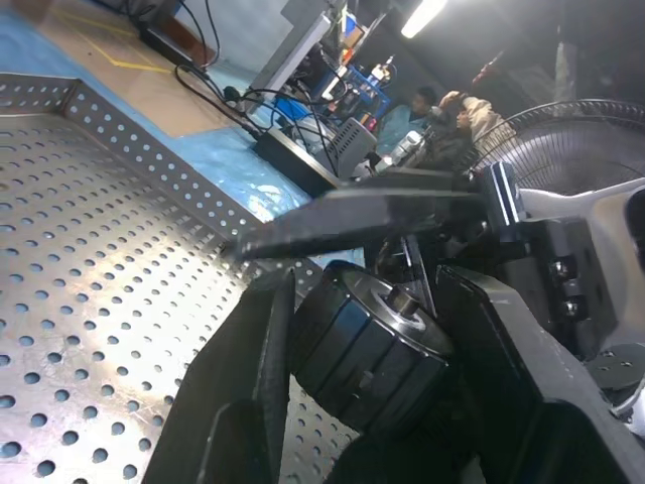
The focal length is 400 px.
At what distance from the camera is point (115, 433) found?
0.180 m

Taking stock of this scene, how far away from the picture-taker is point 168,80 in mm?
717

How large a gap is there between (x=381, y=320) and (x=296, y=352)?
0.075ft

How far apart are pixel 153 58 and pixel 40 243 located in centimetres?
66.3

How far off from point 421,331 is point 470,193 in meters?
0.048

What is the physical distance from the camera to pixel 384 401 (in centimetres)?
8.0

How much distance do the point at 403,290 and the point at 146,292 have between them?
219 mm

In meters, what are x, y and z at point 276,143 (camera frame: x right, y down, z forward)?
(-0.083, -0.188, 0.725)

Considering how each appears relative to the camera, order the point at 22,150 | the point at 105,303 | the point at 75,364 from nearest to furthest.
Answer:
the point at 75,364
the point at 105,303
the point at 22,150

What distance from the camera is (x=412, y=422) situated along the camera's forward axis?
0.082m

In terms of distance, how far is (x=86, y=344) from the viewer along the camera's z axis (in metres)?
0.203

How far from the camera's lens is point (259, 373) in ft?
0.221

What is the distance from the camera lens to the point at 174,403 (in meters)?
0.067

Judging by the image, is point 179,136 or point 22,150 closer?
point 22,150

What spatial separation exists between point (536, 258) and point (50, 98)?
39.7 cm

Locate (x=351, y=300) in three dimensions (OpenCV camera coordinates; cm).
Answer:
(0.7, 1.2, 8.8)

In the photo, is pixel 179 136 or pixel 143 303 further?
pixel 179 136

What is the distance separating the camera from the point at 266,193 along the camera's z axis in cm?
58.5

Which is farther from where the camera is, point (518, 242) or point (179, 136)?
point (179, 136)

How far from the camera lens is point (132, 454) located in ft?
0.581

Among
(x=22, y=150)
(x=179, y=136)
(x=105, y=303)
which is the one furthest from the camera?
(x=179, y=136)

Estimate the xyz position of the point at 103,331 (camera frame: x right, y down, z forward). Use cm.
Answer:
(-12.1, 4.7, 21.6)

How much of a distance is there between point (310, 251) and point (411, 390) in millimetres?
37
